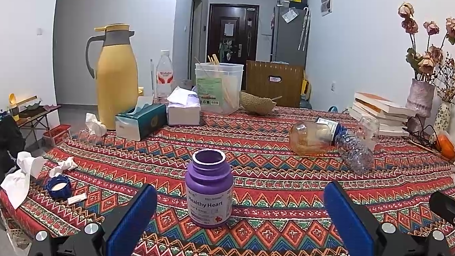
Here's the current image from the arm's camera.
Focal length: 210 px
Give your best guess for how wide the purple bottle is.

~0.057 metres

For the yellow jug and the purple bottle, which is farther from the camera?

The yellow jug

